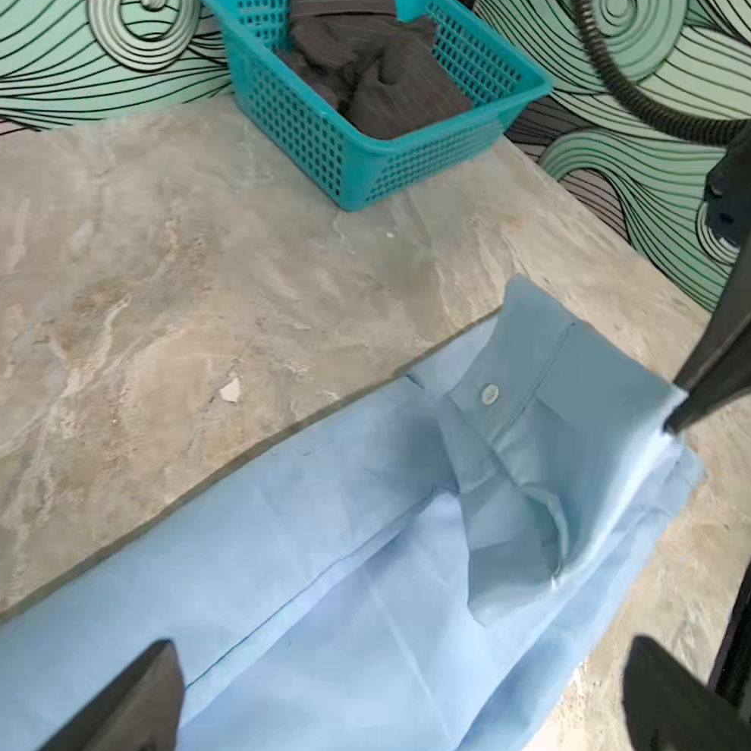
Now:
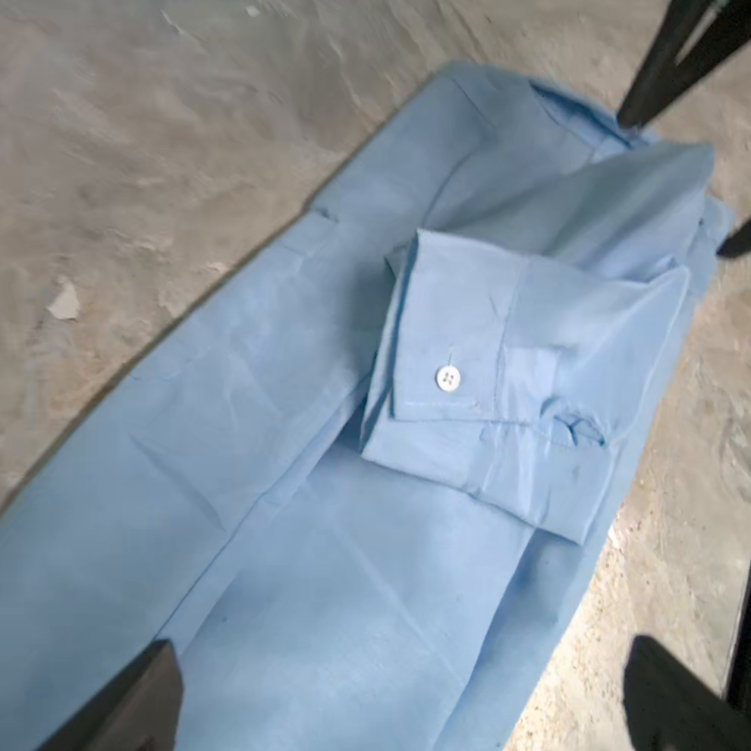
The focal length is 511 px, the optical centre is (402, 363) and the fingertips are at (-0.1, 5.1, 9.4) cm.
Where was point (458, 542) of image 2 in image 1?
[466, 641]
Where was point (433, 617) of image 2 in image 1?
[440, 688]
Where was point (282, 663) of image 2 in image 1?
[325, 687]
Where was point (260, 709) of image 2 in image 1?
[303, 717]
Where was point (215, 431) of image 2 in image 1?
[316, 506]
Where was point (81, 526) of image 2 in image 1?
[213, 545]
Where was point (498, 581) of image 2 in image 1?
[491, 679]
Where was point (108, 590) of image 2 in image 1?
[223, 594]
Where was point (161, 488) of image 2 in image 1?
[273, 535]
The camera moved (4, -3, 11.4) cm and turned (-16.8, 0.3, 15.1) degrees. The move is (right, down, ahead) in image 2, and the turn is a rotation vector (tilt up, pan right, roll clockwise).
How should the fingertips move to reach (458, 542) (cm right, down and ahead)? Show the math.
Same point in image 1: (466, 641)
Lens distortion: small, but non-square pixels can throw off triangulation
Depth ≈ 23.6 cm
Right of the camera ≈ 2.6 cm
Down from the camera ≈ 7.7 cm
Offset = (right, down, depth) - fingertips = (2.6, 7.7, 23.6) - (-0.1, 5.1, 9.4) = (2.7, 2.6, 14.2) cm
Between the fingers? no
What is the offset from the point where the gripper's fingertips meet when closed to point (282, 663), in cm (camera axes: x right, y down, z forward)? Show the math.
Same point in image 1: (325, 687)
Lens distortion: small
With the camera's turn undone = (325, 687) rotated by (16.8, -0.3, -15.1) degrees = (390, 515)
Parallax in y = 515 - 663 = -148 px
Pixels from centre = 515 - 363 = 152 px
Depth = (focal length × move down - pixels from centre × move ahead) / parallax = (511 × (-3) - 152 × 11.4) / (-148) = (-1533 - 1732.8) / (-148) = -3265.8 / (-148) = 22.1 cm
Right of the camera ≈ -5.2 cm
Down from the camera ≈ 12.2 cm
Offset = (right, down, depth) - fingertips = (-5.2, 12.2, 22.1) - (-0.1, 5.1, 9.4) = (-5.1, 7.1, 12.7) cm
Between the fingers? no
